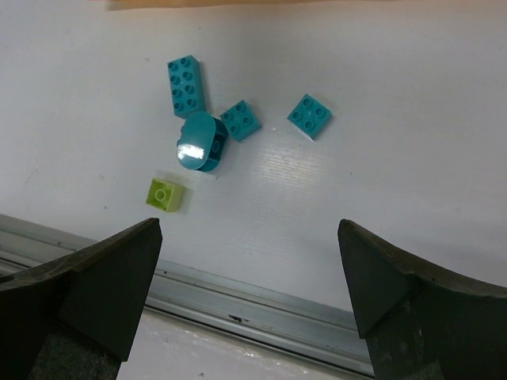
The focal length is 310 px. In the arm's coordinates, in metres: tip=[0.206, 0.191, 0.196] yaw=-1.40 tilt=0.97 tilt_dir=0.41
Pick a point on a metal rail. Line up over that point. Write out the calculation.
Metal rail: at (261, 305)
Going straight down, the gripper lands at: (312, 216)
Offset right in the image ≈ -0.059 m
Offset up in the image ≈ -0.100 m
Image right, in the arm's axes = (cos(yaw), sin(yaw)) = (cos(-1.40), sin(-1.40)) = (0.170, -0.985)
Image up, in the arm's axes = (-sin(yaw), cos(yaw)) = (0.985, 0.170)
Move = offset right × image right + offset up × image up = -0.059 × (0.170, -0.985) + (-0.100) × (0.985, 0.170) = (-0.109, 0.041) m
New position = tip + move = (0.206, 0.191) + (-0.109, 0.041) = (0.097, 0.232) m
Distance to move = √((-0.109)² + 0.041²) = 0.116 m
Lined up before moving (within 0.02 m)? 0.116 ≥ 0.02, so no
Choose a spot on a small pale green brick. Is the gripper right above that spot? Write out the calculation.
Small pale green brick: at (163, 194)
Going straight down, the gripper lands at: (312, 216)
Offset right in the image ≈ -0.168 m
Offset up in the image ≈ 0.023 m
Image right, in the arm's axes = (cos(yaw), sin(yaw)) = (cos(-1.40), sin(-1.40)) = (0.170, -0.985)
Image up, in the arm's axes = (-sin(yaw), cos(yaw)) = (0.985, 0.170)
Move = offset right × image right + offset up × image up = -0.168 × (0.170, -0.985) + 0.023 × (0.985, 0.170) = (-0.006, 0.169) m
New position = tip + move = (0.206, 0.191) + (-0.006, 0.169) = (0.200, 0.360) m
Distance to move = √((-0.006)² + 0.169²) = 0.169 m
Lined up (within 0.02 m)? 0.169 ≥ 0.02, so no
